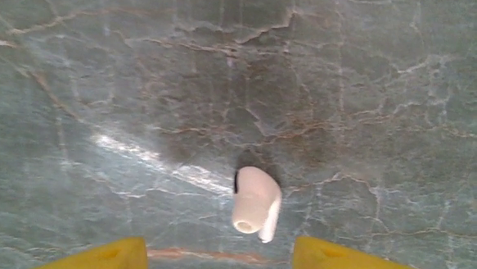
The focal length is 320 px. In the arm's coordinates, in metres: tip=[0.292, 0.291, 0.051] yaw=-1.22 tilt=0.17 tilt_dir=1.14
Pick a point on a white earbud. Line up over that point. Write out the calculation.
White earbud: at (258, 195)
Spot straight below the gripper: (229, 195)
Error right in the image ≈ 0.012 m
Error up in the image ≈ 0.009 m
Image right, in the arm's axes = (cos(yaw), sin(yaw)) = (cos(-1.22), sin(-1.22)) = (0.344, -0.939)
Image up, in the arm's axes = (-sin(yaw), cos(yaw)) = (0.939, 0.344)
Move = error right × image right + error up × image up = 0.012 × (0.344, -0.939) + 0.009 × (0.939, 0.344) = (0.013, -0.008) m
Goal = tip + move = (0.292, 0.291) + (0.013, -0.008) = (0.305, 0.283) m
Distance to move = √(0.013² + (-0.008)²) = 0.015 m
Lined up before the move (within 0.02 m)? 0.015 < 0.02, so yes
